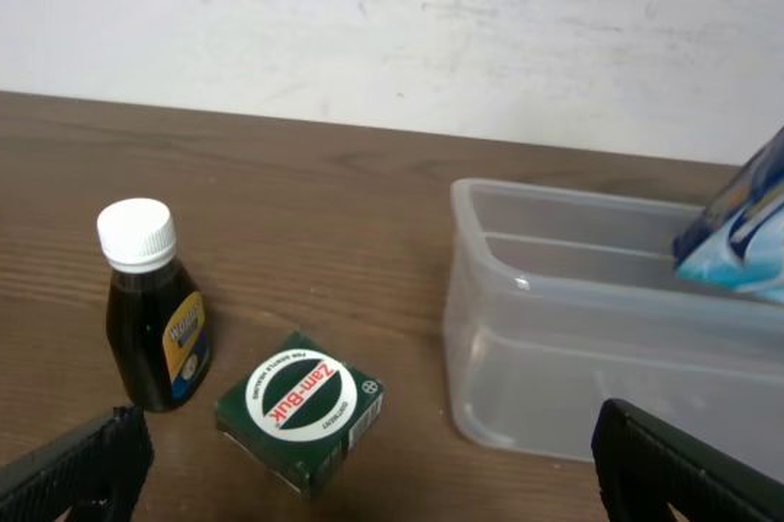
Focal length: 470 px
If the gripper moves left in the camera's view, relative to the bottle located at column 156, row 313 is it heading toward it or away from it?
=> toward it
On which side should I place a label so it sits over the container located at column 578, row 326, right or left?
=> right
